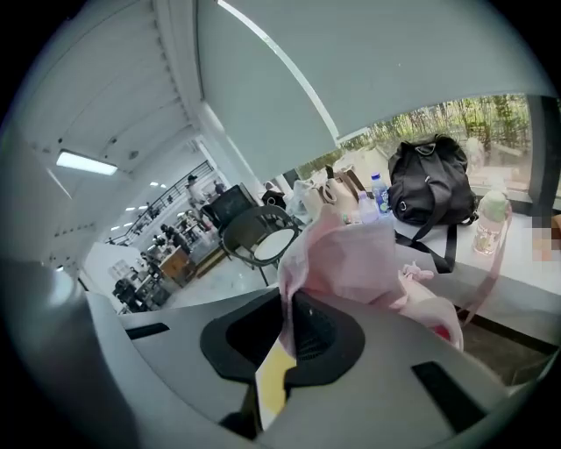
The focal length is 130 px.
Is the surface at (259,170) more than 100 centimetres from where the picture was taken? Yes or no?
yes
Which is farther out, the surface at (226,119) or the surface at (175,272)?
the surface at (175,272)
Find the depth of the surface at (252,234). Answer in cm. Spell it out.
one hundred eight centimetres
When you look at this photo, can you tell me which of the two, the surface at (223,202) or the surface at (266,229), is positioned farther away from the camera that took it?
the surface at (223,202)
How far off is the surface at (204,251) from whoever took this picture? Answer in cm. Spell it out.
two hundred eighty-four centimetres
